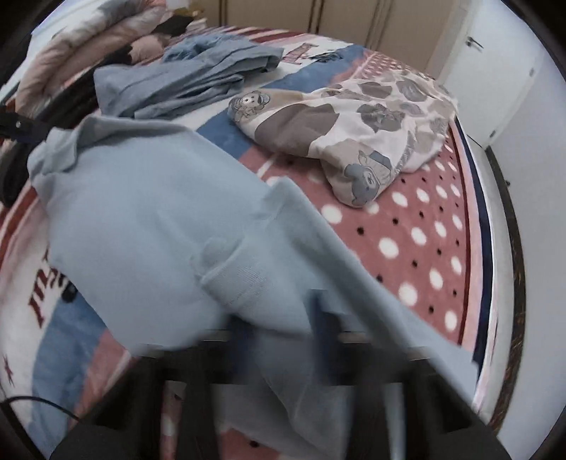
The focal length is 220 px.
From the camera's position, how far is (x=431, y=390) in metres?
0.04

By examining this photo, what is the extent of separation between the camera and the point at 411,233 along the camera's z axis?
184 mm

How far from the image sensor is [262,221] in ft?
0.51

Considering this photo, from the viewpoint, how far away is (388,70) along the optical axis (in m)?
0.44

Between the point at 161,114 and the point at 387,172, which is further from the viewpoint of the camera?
the point at 161,114

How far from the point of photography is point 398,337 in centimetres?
10.9

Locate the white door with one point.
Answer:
(494,80)

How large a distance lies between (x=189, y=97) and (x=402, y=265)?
1.091ft

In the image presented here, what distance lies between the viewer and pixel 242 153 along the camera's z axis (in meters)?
0.21

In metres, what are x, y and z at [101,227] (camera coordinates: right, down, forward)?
(-0.164, -0.012, 0.146)

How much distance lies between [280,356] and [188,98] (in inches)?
12.36

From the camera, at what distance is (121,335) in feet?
0.37

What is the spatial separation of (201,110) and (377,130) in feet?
0.75

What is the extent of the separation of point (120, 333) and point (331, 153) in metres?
0.22

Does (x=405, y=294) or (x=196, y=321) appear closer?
(x=196, y=321)

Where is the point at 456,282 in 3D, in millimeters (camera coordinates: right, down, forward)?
(175, 42, 165)

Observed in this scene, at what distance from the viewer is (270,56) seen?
0.841 feet

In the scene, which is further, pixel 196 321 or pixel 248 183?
pixel 248 183

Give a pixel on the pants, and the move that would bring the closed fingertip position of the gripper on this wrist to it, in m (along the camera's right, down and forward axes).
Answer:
(149, 219), offset (-0.112, -0.054, 0.026)
